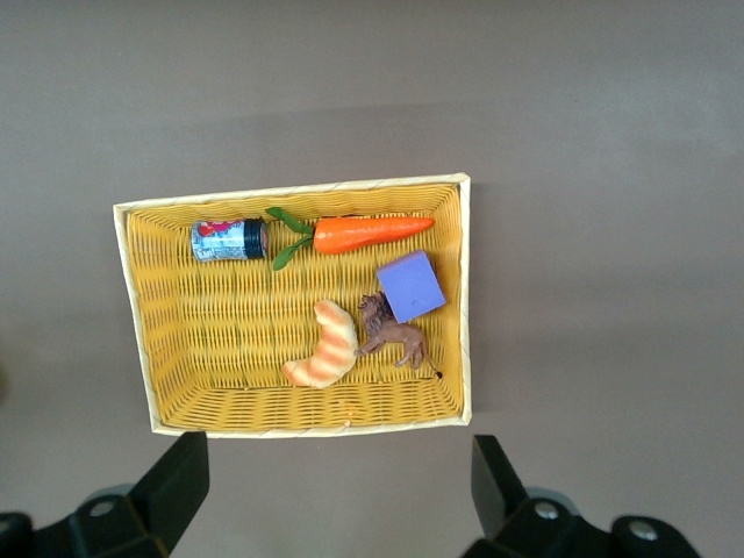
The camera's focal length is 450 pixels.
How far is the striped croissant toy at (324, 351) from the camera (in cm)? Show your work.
Real size ≈ 10.5 cm
Edge pixels: (307, 385), (346, 312)
Apparent size = √((346 − 307)² + (385 − 312)²) = 83 px
Depth = focal length × real size / apparent size = 450 × 10.5 / 83 = 56.9 cm
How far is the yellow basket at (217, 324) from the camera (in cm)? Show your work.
Real size ≈ 38.1 cm
Edge pixels: (135, 326), (466, 298)
Apparent size = √((466 − 135)² + (326 − 298)²) = 332 px
Depth = focal length × real size / apparent size = 450 × 38.1 / 332 = 51.6 cm
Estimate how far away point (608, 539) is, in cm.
9.9
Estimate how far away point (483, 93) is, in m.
0.523
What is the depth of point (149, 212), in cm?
49.8
